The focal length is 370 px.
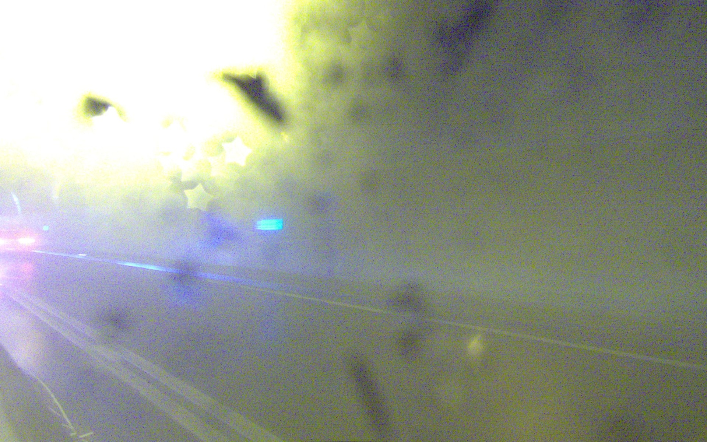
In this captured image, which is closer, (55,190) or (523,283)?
(523,283)

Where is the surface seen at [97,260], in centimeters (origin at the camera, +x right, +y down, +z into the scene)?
(-1079, 170, 1581)

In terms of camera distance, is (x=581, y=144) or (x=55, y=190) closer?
(x=581, y=144)

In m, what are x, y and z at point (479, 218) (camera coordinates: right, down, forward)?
(2.40, -0.03, 6.73)

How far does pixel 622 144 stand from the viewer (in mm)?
5357

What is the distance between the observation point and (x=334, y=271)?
8.88 meters

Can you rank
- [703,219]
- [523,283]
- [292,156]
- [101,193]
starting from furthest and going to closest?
[101,193] → [292,156] → [523,283] → [703,219]

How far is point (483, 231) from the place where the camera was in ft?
21.9

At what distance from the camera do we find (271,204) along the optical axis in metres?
10.8

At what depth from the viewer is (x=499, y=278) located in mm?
6408

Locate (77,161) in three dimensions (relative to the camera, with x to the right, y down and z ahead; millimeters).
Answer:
(-13915, -2880, 18859)

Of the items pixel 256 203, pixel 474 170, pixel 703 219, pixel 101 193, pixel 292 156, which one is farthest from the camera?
pixel 101 193

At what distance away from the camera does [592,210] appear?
562 cm

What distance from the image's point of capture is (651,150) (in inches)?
203

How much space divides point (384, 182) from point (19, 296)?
833 cm

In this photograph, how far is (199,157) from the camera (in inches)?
512

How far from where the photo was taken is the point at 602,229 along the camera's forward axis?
5505 millimetres

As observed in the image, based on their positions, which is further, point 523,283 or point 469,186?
point 469,186

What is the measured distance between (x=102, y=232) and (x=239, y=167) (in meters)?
12.9

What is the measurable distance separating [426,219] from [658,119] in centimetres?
385

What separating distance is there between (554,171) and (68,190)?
26662mm

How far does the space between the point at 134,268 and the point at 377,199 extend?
30.2 ft

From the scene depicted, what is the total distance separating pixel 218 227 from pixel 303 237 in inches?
167
